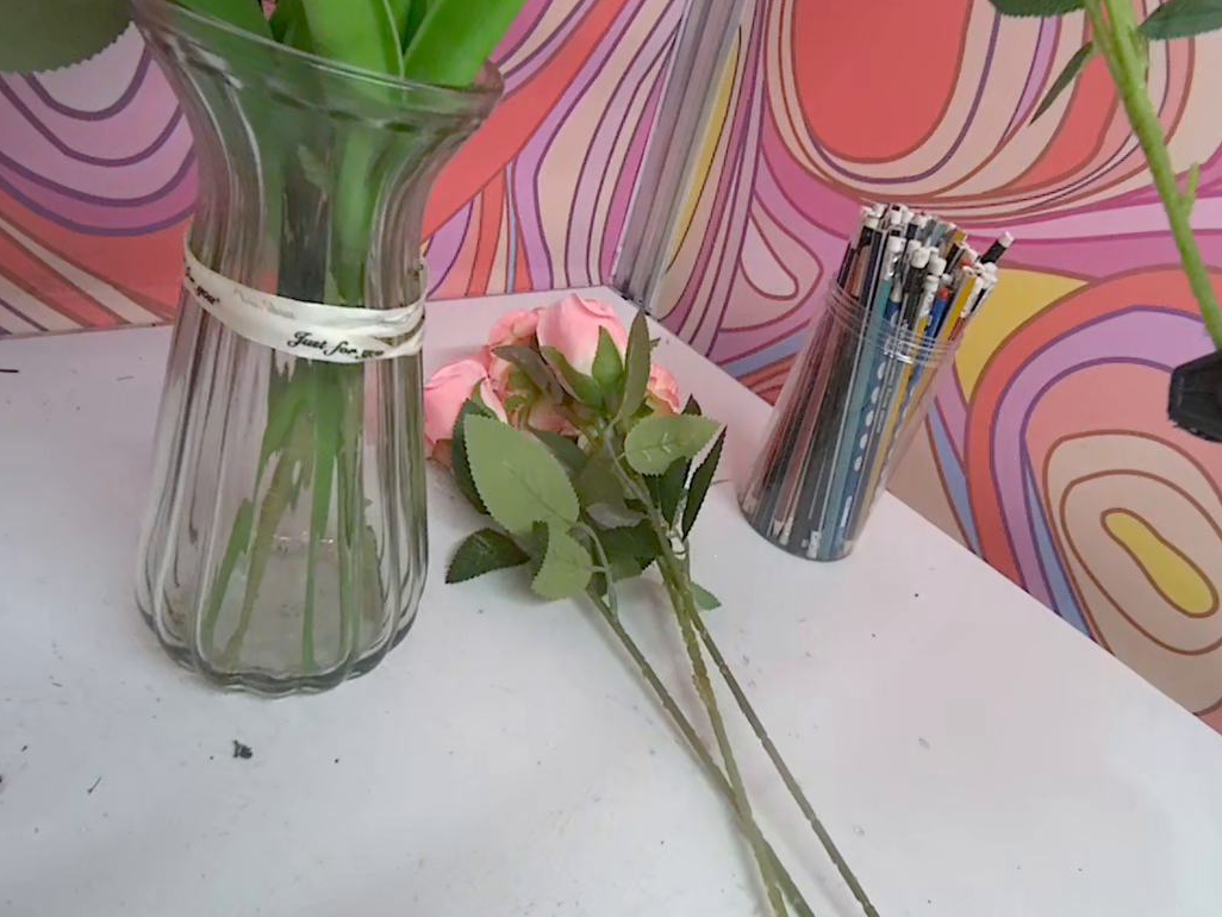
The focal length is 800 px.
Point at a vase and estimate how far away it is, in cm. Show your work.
Location: (287, 488)
Edge pixels: (311, 55), (325, 688)
Apparent size = sqrt((325 - 311)^2 + (688 - 55)^2) = 633 px
Actual size ≈ 20.3 cm
Depth = focal length * actual size / apparent size = 800 * 20.3 / 633 = 25.7 cm
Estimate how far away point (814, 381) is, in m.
0.468
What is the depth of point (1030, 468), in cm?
63.0
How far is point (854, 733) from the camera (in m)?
0.402
